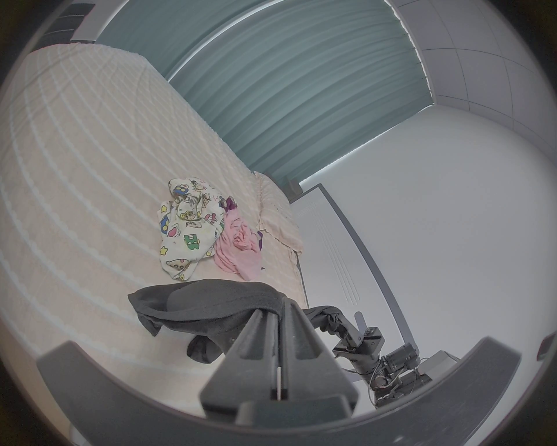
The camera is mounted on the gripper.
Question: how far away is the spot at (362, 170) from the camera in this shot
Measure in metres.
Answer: 1.239

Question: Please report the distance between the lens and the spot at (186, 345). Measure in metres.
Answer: 0.238

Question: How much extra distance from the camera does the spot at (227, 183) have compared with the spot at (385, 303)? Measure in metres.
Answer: 0.237

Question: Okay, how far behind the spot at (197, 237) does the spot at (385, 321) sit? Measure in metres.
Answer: 0.123

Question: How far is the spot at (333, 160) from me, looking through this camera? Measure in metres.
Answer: 1.644

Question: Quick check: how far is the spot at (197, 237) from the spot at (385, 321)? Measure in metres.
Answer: 0.799

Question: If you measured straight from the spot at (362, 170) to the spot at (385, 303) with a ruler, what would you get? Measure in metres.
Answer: 1.141

